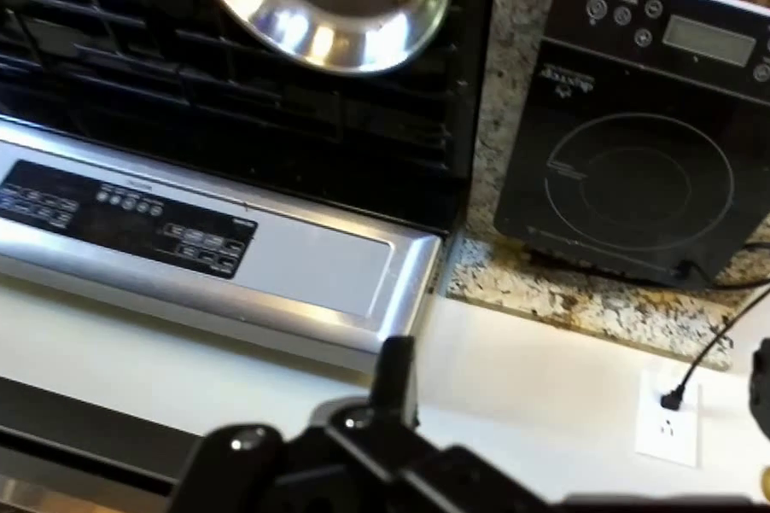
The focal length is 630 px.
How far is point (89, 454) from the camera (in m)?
0.354
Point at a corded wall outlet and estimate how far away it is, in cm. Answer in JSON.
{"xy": [665, 442], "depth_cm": 82.8}
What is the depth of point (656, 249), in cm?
78.8
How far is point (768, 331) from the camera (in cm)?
93.9
